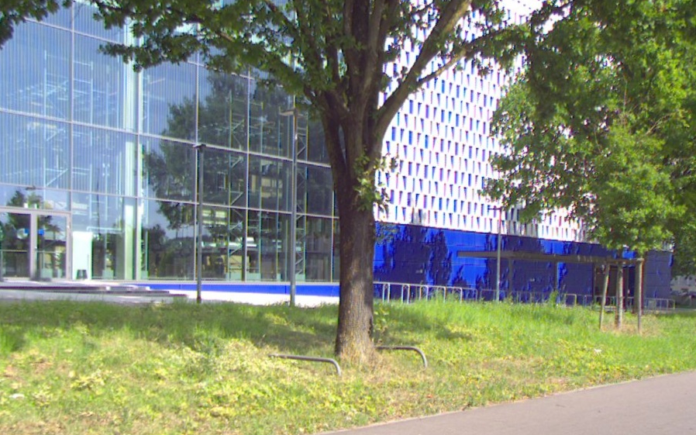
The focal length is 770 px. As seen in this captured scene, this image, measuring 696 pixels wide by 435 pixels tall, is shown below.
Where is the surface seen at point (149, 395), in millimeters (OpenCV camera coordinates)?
(-2105, 1812, 7894)

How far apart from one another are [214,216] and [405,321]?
32570 mm

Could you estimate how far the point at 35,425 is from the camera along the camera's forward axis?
655cm

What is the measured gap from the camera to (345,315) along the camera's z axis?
11.6m

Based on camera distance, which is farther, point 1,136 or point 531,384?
point 1,136

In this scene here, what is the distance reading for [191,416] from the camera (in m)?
7.21

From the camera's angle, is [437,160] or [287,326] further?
[437,160]

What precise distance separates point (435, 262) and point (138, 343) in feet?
105

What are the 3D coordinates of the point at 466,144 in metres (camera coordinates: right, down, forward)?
(6.47, -3.82, 44.20)

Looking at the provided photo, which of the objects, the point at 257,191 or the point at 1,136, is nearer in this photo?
the point at 1,136

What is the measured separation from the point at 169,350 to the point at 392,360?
3535 mm

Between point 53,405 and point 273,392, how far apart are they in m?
2.23

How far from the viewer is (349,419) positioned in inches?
293

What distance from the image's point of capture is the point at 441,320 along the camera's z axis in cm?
1721

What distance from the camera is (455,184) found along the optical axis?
43.2 m

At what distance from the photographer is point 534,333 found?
16.2 m

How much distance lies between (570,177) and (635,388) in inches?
982

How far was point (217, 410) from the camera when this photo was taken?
7392mm

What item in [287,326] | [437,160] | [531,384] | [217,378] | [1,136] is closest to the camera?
[217,378]

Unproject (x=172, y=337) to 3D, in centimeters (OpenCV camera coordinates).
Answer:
(-269, 176, 1147)

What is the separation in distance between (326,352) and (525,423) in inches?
168

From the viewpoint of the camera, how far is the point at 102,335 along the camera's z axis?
36.1 feet

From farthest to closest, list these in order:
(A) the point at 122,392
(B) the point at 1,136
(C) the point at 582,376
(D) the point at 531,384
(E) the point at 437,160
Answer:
1. (E) the point at 437,160
2. (B) the point at 1,136
3. (C) the point at 582,376
4. (D) the point at 531,384
5. (A) the point at 122,392
